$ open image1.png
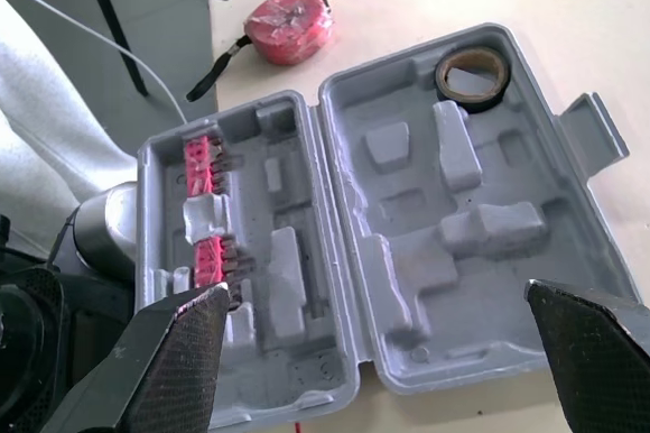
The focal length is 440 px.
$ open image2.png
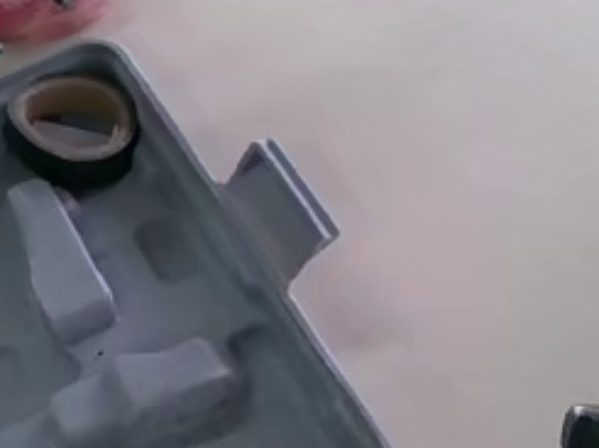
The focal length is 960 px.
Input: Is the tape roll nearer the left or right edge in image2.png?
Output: left
